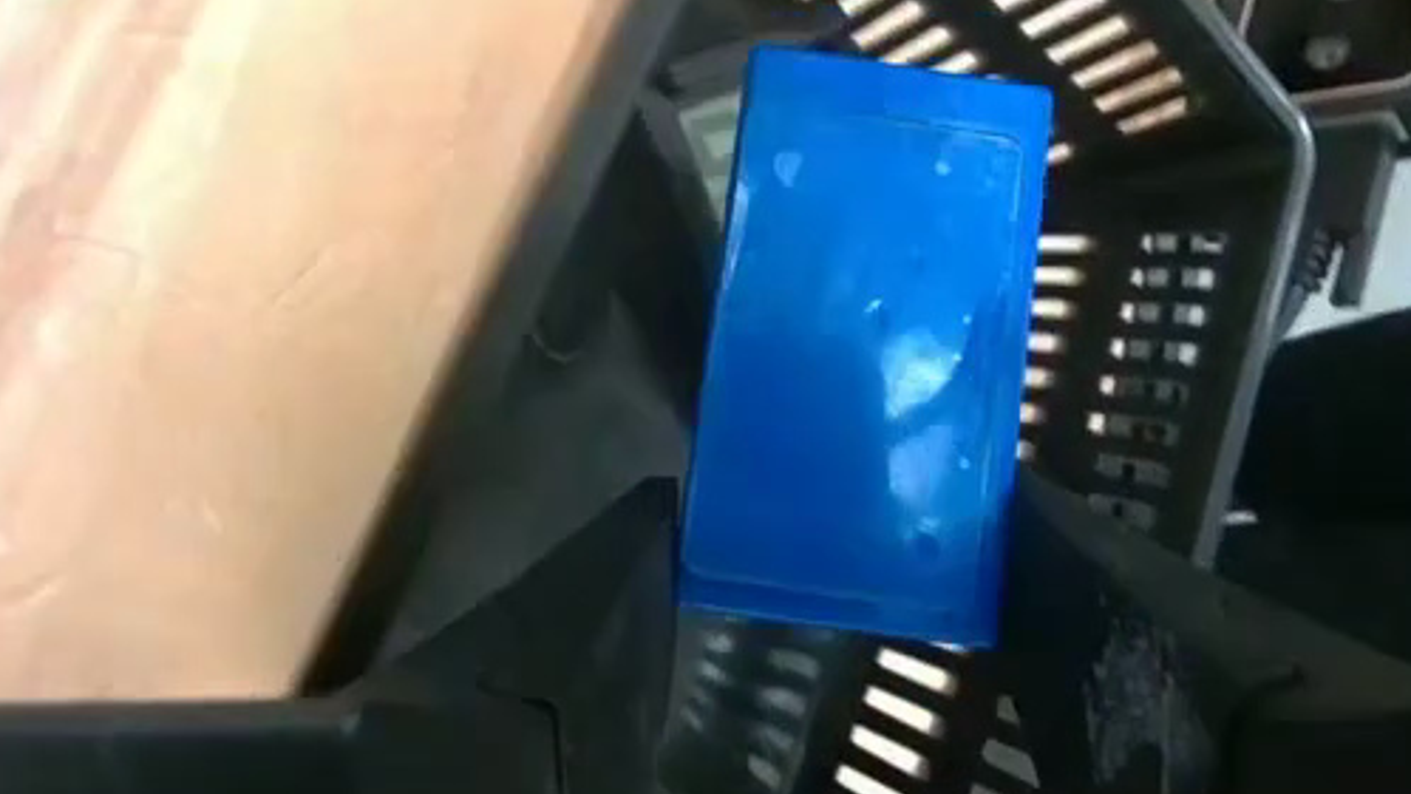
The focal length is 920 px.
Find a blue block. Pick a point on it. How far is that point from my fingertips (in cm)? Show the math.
Where the fingertips would meet: at (839, 516), depth ≈ 11.0 cm
Blue block: at (865, 370), depth ≈ 10.0 cm
Ahead = object depth − fingertip depth = 10.0 − 11.0 = -1.0 cm
Right of the fingertips ≈ 0.2 cm
Down from the fingertips ≈ -1.8 cm
Distance = √(ahead² + right² + down²) = √((-1.0)² + 0.2² + (-1.8)²) = 2.1 cm
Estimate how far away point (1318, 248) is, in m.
0.204
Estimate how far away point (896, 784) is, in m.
0.153
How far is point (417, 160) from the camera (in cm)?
13.3
